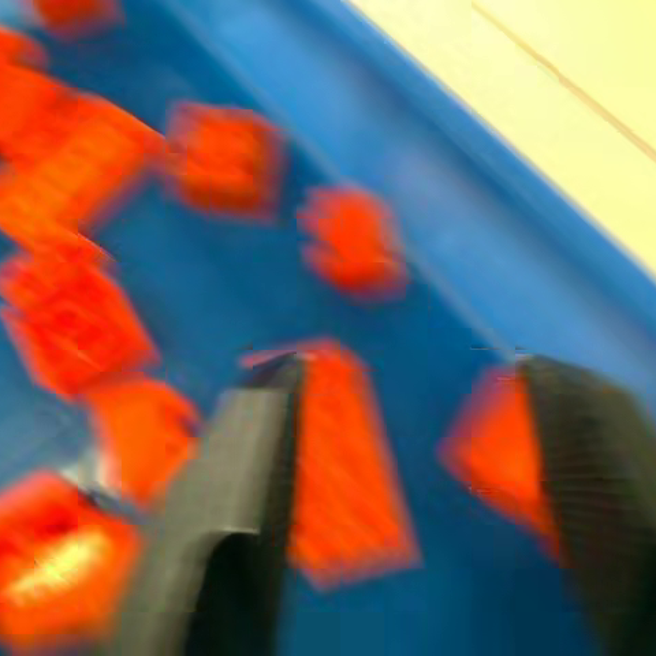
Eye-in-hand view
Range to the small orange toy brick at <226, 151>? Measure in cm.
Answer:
19.1 centimeters.
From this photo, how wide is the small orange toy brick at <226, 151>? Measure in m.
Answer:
0.040 meters.
